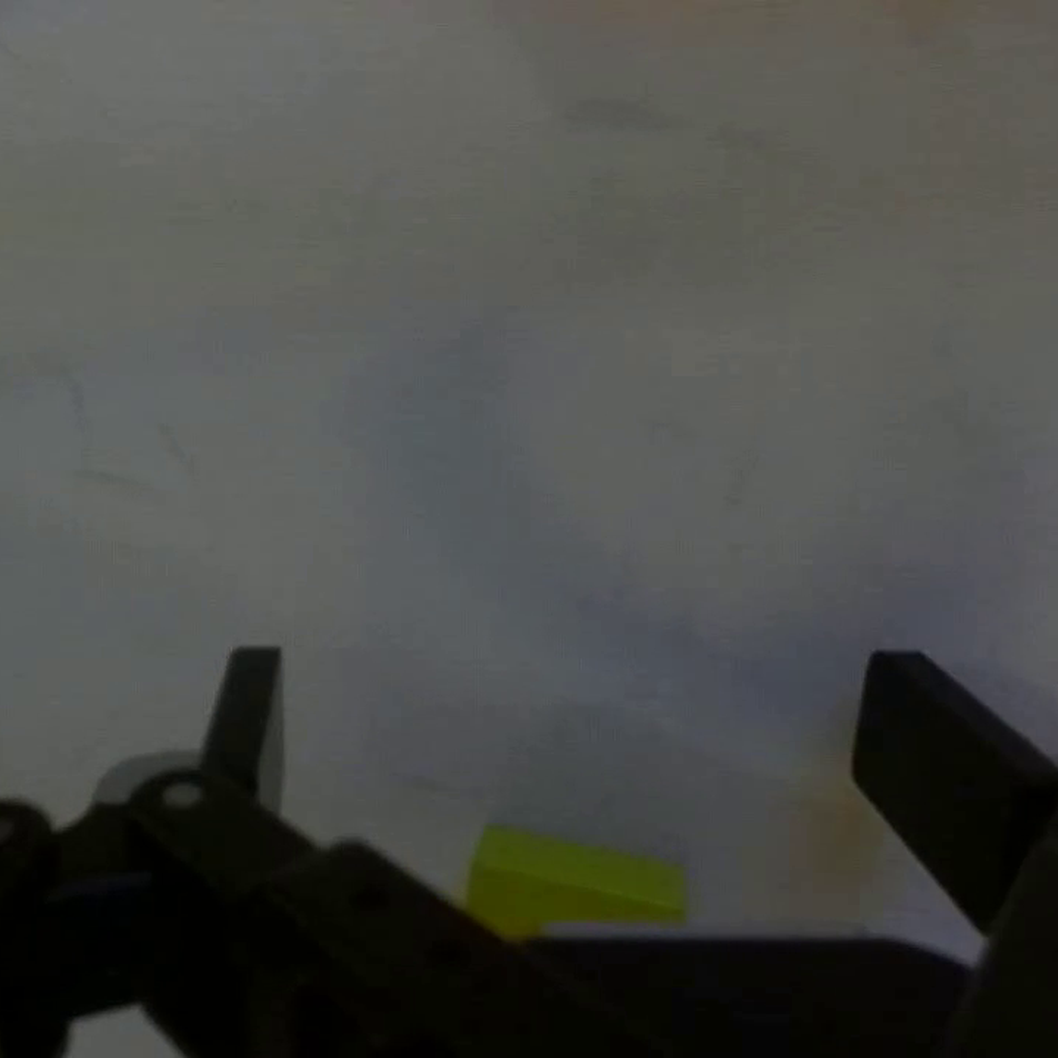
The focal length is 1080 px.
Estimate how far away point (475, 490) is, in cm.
17.3
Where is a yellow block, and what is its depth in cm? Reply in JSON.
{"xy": [545, 879], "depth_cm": 16.5}
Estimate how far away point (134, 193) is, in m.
0.18
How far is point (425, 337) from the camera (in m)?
0.17
